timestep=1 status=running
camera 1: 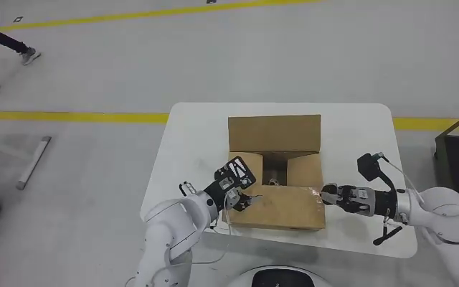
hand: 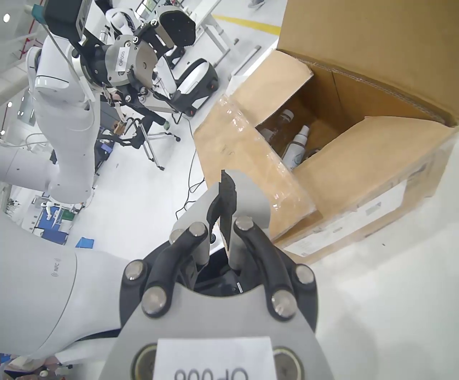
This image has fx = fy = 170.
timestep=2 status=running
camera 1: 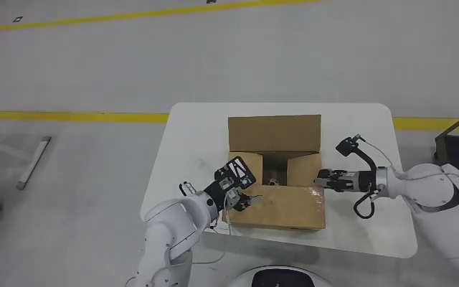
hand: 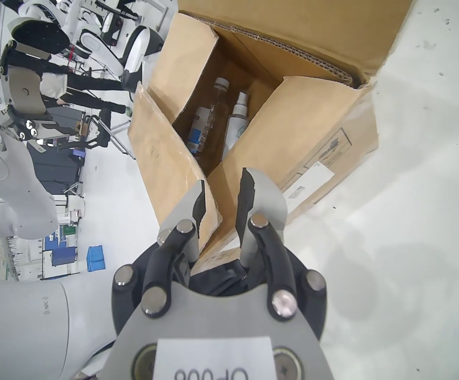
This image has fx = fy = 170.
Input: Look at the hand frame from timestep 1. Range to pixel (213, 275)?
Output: 785 millimetres.
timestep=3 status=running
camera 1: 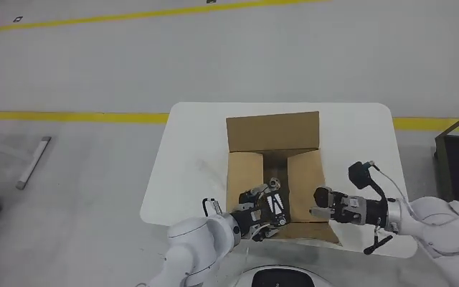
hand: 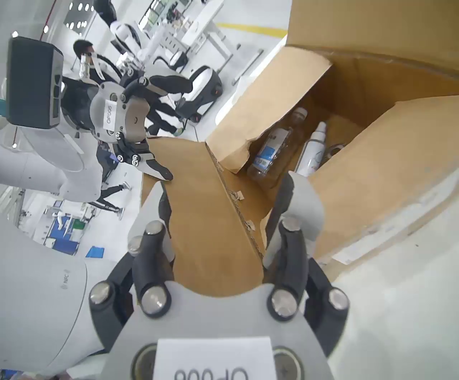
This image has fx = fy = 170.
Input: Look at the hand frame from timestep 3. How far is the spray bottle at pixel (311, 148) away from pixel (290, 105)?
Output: 105 millimetres.
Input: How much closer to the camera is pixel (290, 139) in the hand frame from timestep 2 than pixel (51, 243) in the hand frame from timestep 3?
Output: 3737 millimetres.
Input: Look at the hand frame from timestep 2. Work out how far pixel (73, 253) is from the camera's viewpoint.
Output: 4068 millimetres.
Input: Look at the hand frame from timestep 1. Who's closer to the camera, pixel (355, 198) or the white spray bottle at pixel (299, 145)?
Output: Pixel (355, 198).
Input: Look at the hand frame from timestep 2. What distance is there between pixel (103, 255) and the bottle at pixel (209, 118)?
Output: 3556 millimetres.
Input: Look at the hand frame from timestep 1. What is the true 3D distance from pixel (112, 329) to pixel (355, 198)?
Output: 517 millimetres.
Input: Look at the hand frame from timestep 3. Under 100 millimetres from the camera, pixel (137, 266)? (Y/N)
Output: Y.
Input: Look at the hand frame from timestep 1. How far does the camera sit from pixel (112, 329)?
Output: 355 millimetres.
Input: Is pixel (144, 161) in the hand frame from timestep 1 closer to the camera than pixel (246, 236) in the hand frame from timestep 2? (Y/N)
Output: N.
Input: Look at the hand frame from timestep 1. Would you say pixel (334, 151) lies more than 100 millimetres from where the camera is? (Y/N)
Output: Y.
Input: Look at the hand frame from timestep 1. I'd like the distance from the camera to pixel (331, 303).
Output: 242 millimetres.
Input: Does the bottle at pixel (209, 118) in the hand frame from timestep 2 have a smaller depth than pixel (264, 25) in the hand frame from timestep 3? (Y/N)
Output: Y.
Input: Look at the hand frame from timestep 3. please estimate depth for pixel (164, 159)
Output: 277 millimetres.
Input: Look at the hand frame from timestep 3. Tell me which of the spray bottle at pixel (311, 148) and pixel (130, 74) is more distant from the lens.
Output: The spray bottle at pixel (311, 148).
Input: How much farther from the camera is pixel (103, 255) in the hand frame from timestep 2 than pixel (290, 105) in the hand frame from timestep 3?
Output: 2636 millimetres.
